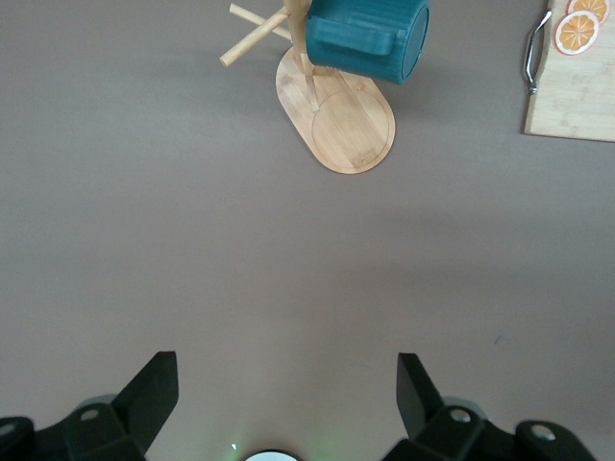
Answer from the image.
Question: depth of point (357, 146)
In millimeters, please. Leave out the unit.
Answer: 587

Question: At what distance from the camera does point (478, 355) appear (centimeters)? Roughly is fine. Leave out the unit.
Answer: 66

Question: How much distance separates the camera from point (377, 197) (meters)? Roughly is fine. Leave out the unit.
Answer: 0.61

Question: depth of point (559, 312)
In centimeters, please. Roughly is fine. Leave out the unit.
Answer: 64

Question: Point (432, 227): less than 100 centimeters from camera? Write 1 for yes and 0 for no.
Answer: 1

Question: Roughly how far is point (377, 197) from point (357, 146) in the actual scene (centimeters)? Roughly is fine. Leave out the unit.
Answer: 9

